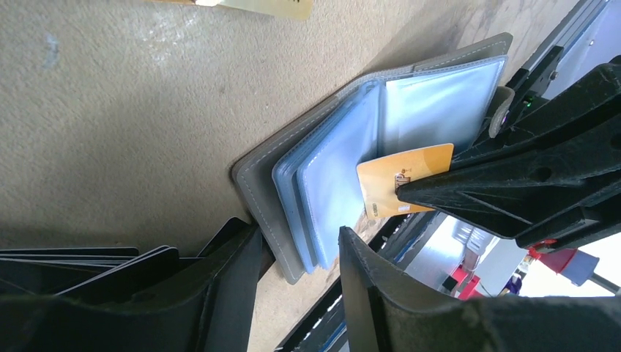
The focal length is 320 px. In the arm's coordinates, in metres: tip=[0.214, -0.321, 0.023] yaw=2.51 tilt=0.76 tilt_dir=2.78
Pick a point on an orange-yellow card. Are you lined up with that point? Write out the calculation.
Orange-yellow card: at (402, 168)
Spot straight below the gripper: (291, 224)
Gap right in the image: about 0.077 m
Gap up in the image: about 0.002 m
Image right, in the arm's axes = (cos(yaw), sin(yaw)) = (cos(2.51), sin(2.51)) = (-0.807, 0.590)
Image up, in the arm's axes = (-sin(yaw), cos(yaw)) = (-0.590, -0.807)
Move = gap right * image right + gap up * image up = 0.077 * (-0.807, 0.590) + 0.002 * (-0.590, -0.807) = (-0.063, 0.044) m
New position = tip + move = (0.214, -0.321) + (-0.063, 0.044) = (0.151, -0.277) m
Length of the move = sqrt((-0.063)^2 + 0.044^2) = 0.077 m
Lined up (within 0.02 m)? 0.077 >= 0.02, so no
